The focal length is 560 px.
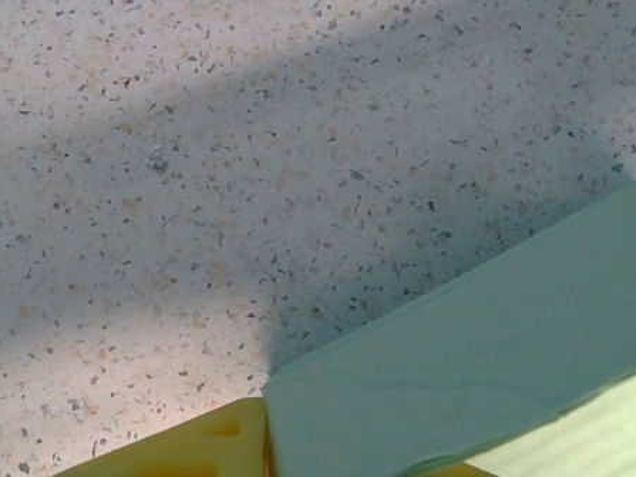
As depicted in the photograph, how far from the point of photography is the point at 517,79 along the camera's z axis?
21.3 centimetres

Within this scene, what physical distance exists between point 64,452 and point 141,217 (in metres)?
0.086

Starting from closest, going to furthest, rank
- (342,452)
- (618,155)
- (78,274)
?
(342,452) < (78,274) < (618,155)

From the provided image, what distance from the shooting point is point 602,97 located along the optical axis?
21.6 centimetres

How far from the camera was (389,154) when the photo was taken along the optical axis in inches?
8.12

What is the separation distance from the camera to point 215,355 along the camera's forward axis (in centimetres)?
19.4

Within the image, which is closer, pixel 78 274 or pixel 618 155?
pixel 78 274

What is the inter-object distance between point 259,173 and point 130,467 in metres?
0.144

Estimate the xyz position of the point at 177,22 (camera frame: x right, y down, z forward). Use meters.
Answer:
(-0.053, -0.082, 0.203)

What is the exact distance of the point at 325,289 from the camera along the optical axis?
200 mm

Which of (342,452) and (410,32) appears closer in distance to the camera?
(342,452)

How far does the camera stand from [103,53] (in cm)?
19.9

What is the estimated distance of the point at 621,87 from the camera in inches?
8.54

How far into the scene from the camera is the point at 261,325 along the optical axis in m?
0.196

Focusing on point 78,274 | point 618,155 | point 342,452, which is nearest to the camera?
point 342,452

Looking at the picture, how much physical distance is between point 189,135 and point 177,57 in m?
0.031

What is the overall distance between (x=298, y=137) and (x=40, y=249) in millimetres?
102

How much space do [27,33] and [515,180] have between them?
190mm

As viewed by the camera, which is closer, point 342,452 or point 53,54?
point 342,452

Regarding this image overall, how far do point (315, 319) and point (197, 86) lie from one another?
96 millimetres

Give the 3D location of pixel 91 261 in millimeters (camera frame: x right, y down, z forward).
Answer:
(-81, 8, 193)

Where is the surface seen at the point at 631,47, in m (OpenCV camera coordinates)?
(0.119, -0.073, 0.219)

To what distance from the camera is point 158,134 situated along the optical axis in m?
0.199
